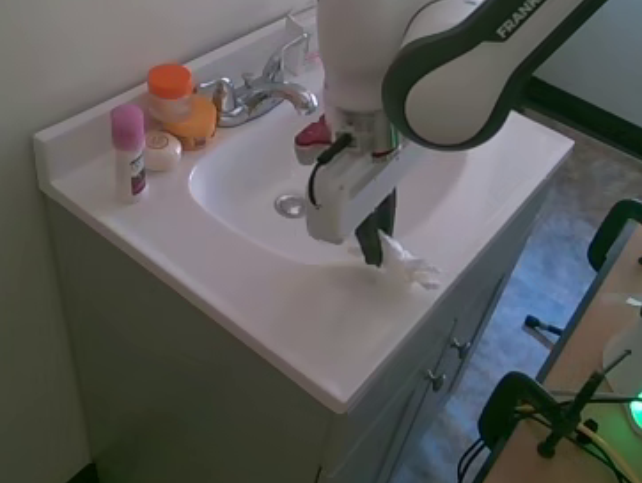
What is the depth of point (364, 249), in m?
0.785
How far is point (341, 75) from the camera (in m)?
0.633
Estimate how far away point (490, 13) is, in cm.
49.4
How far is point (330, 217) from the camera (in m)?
0.665
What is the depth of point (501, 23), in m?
0.493
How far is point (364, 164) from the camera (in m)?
0.680
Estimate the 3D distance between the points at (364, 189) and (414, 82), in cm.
18.9
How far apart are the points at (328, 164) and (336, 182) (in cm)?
1.8
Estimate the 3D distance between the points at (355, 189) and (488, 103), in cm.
19.7
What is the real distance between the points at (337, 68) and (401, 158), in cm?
15.6
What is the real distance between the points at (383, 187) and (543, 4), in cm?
29.0
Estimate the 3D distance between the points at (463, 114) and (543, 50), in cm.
7.2
